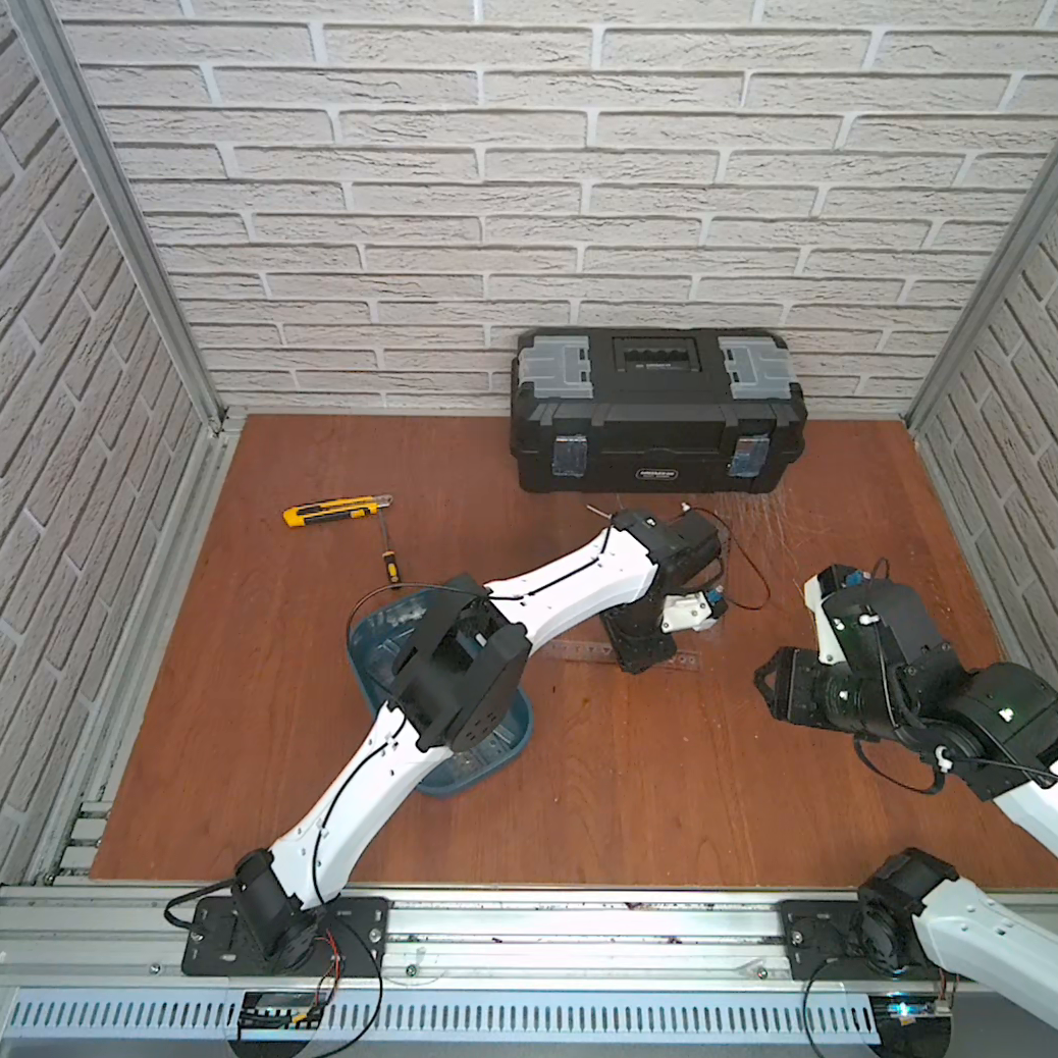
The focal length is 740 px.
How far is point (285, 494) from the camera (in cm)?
112.8
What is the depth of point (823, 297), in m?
1.100
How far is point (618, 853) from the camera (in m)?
0.812
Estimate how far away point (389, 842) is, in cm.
81.9
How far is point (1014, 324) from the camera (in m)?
1.030
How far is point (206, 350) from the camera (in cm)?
117.4
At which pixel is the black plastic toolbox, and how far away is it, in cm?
(646, 409), 99.5 cm
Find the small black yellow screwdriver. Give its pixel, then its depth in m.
(393, 571), 1.022 m
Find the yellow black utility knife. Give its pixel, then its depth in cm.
(341, 507), 110.7 cm
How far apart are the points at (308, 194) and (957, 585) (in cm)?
103.3
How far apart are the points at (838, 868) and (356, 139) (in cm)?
101.7
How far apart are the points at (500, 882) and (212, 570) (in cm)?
57.7
